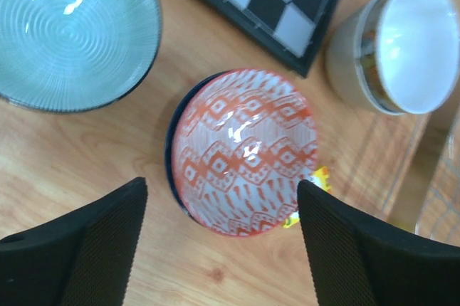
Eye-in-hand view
Question: Along the approach axis, how far is the red-patterned bowl at (x=244, y=146) ahead of the jaws?
A) 4 centimetres B) 9 centimetres
Answer: B

Question: right shift needed to reach the red-patterned bowl at (x=244, y=146)?
A) No B) Yes
Answer: B

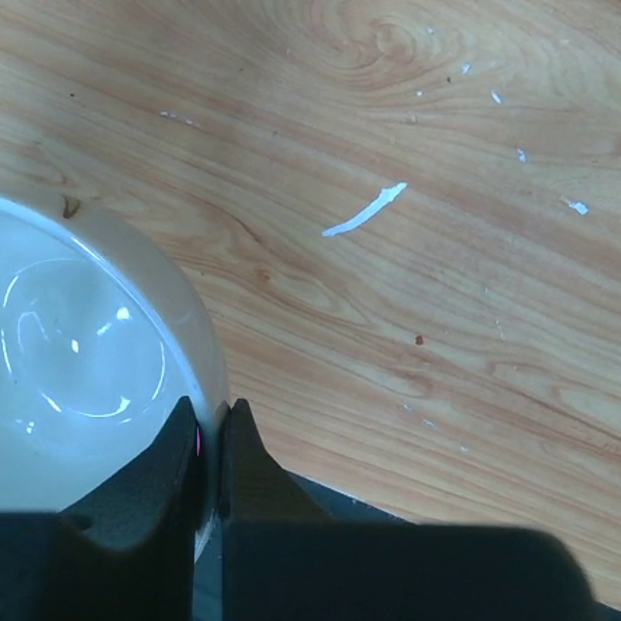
Question: Along the approach axis, how far is the white bowl at (x=34, y=313) ahead of the jaws?
A) 2 centimetres B) 8 centimetres C) 4 centimetres
Answer: C

Question: right shift needed to reach the white bowl at (x=34, y=313)?
A) No B) Yes
Answer: A

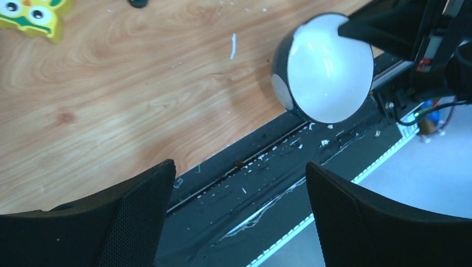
Question: Along the approach axis, how far is the yellow owl block at (x=33, y=16) ahead of the jaws?
A) 14 centimetres B) 10 centimetres
Answer: A

Question: right shift needed to reach the yellow owl block at (x=33, y=16)?
A) Yes B) No
Answer: B

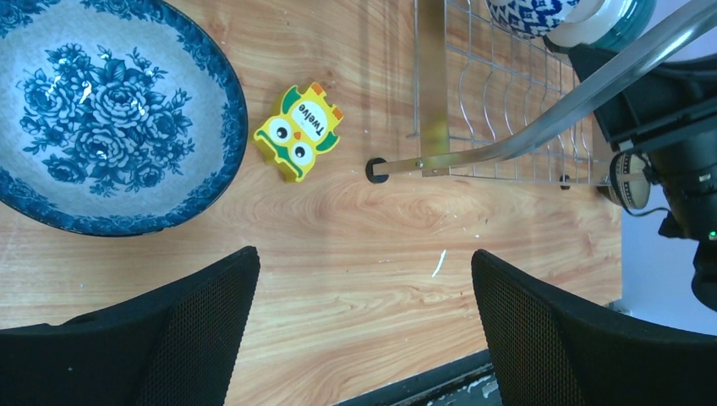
Question: Along the approach axis, how far is the yellow owl block at (x=294, y=137) ahead of the jaws?
A) 9 centimetres B) 13 centimetres
Answer: B

Question: right shift needed to reach the blue floral bowl at (x=123, y=114)?
A) No B) Yes
Answer: A

